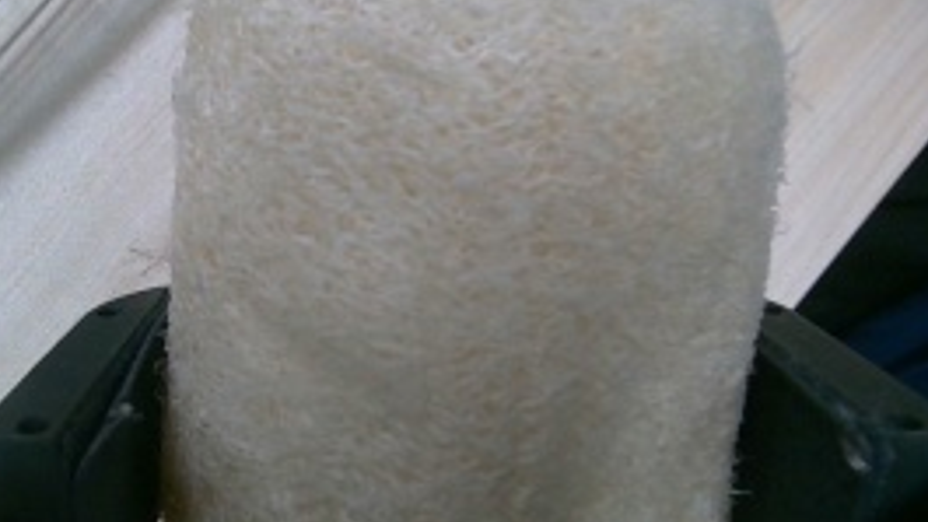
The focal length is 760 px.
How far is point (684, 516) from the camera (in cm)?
7.3
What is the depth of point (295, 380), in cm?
6.7
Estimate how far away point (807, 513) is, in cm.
7.3
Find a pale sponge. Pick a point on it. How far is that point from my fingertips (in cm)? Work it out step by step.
Where the fingertips would meet: at (422, 338), depth ≈ 11.4 cm
Pale sponge: at (485, 103), depth ≈ 5.8 cm
Forward = object depth - fingertip depth = 5.8 - 11.4 = -5.6 cm
Right of the fingertips ≈ 0.0 cm
Down from the fingertips ≈ -2.2 cm
Total distance = √(forward² + right² + down²) = √((-5.6)² + 0.0² + (-2.2)²) = 6.0 cm
